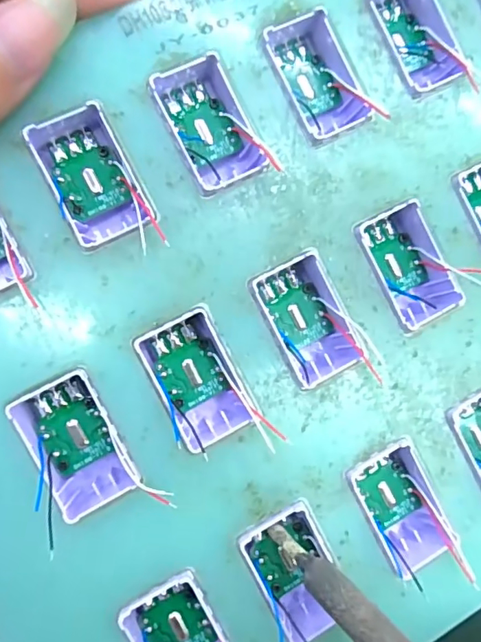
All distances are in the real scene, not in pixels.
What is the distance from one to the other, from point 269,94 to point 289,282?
4.9 centimetres

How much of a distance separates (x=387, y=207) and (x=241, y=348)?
0.055 m

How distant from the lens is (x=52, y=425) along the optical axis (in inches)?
4.82

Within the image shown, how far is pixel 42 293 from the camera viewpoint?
0.115 m

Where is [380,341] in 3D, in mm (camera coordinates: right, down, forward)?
(37, 6, 131)

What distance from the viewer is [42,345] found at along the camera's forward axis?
0.380ft

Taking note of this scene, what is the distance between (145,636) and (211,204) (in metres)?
0.109

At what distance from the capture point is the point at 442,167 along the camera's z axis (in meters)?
0.136

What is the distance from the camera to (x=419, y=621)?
5.17 inches

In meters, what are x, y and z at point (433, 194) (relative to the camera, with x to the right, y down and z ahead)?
(0.052, -0.034, 0.135)

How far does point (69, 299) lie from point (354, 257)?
7.2cm

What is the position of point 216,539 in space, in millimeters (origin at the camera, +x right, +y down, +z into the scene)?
(-6, 54, 122)

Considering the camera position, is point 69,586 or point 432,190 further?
point 432,190

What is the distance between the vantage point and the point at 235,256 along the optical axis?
0.408 feet

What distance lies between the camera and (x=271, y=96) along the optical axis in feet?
0.419

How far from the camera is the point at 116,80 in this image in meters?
0.120

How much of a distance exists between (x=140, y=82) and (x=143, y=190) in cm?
2.7

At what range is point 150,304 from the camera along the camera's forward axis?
0.394ft

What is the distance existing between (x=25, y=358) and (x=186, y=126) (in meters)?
0.072
